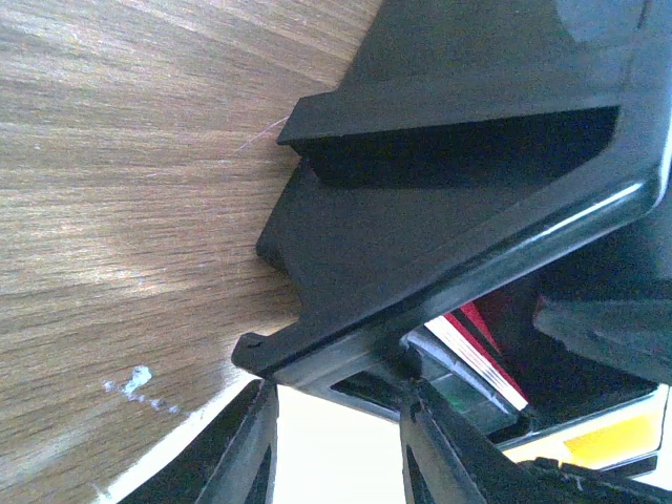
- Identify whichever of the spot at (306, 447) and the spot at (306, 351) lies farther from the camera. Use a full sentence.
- Checking the spot at (306, 447) against the spot at (306, 351), the farther from the camera turns out to be the spot at (306, 447).
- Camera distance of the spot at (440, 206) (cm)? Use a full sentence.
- In camera coordinates, the spot at (440, 206) has a depth of 6.8 centimetres.
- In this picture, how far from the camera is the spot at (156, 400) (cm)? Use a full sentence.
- The camera is separated from the spot at (156, 400) by 8.8 centimetres.
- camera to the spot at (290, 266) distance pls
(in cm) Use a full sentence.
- The spot at (290, 266) lies at roughly 8.6 centimetres from the camera.
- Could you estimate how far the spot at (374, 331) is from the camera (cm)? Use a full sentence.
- In camera coordinates, the spot at (374, 331) has a depth of 6.3 centimetres.
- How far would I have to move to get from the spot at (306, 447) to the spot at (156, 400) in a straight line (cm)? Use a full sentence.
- The distance from the spot at (306, 447) to the spot at (156, 400) is 5.5 centimetres.
